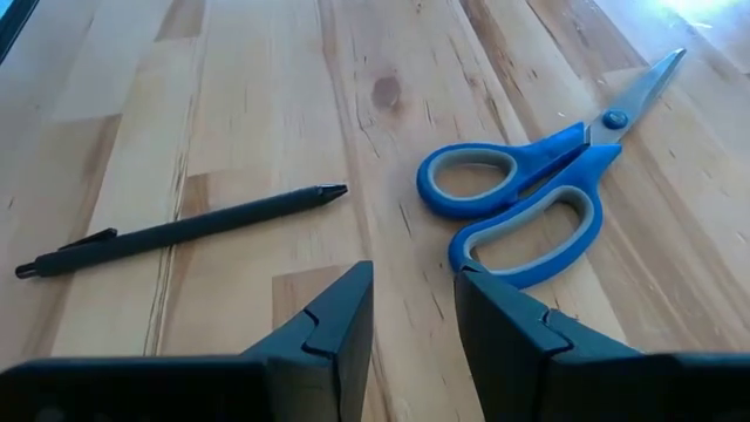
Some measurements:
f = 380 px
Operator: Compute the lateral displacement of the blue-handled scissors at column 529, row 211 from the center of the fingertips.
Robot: right 5.1 cm
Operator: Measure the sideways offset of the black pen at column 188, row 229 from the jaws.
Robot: left 9.8 cm
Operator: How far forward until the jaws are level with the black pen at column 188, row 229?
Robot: about 6.0 cm
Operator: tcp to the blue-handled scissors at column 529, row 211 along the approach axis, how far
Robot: about 5.6 cm
